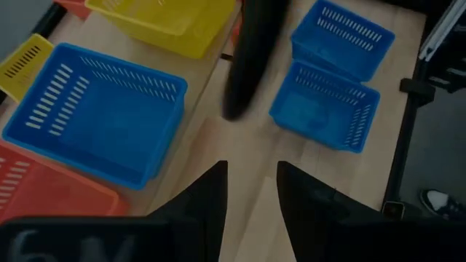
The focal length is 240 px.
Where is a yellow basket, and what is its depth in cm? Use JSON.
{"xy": [20, 68], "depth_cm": 43.0}
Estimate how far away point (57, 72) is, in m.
0.249
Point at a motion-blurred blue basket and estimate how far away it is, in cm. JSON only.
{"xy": [324, 106], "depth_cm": 43.3}
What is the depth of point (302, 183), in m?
0.081
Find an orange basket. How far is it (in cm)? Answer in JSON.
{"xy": [44, 190], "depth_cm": 27.2}
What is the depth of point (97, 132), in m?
0.270
